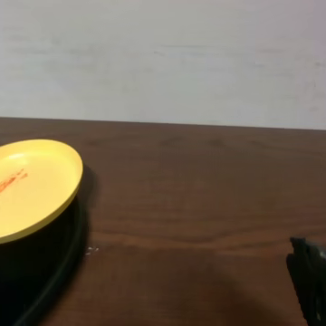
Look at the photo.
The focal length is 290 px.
how far do I still have to push forward to be even with the yellow plate located at <5, 191>
In inches, please.
=> 10.0 inches
Is the yellow plate located at <5, 191> left or right of the robot hand?
=> Left
